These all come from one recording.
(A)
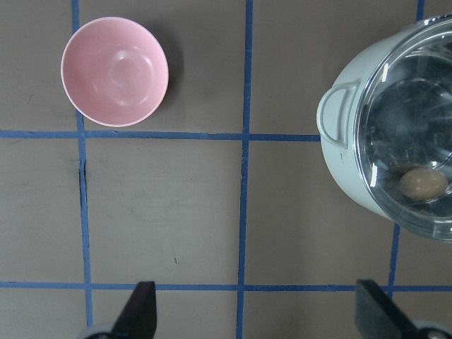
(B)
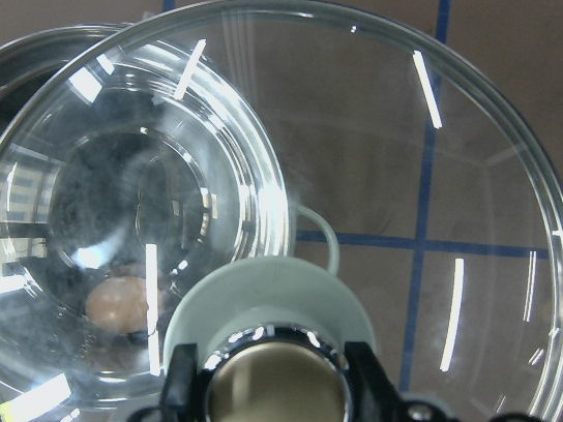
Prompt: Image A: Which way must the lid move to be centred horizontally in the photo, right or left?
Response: left

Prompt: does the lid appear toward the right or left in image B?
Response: left

